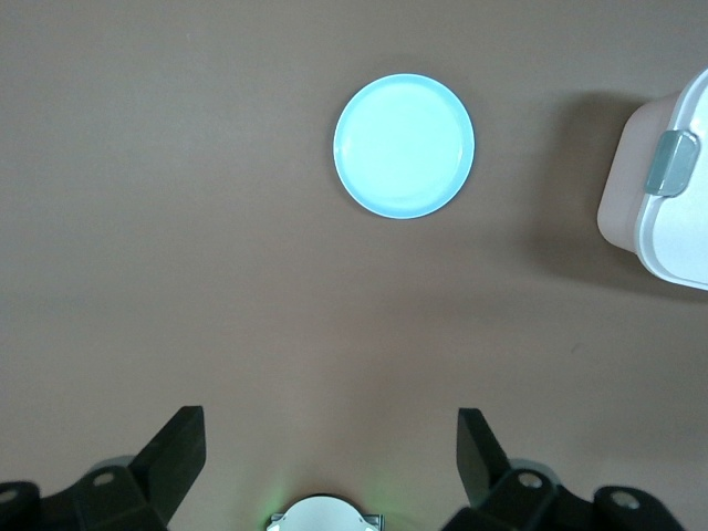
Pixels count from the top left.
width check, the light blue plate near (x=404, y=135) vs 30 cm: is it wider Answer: No.
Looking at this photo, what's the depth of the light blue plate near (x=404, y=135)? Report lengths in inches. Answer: 22.6
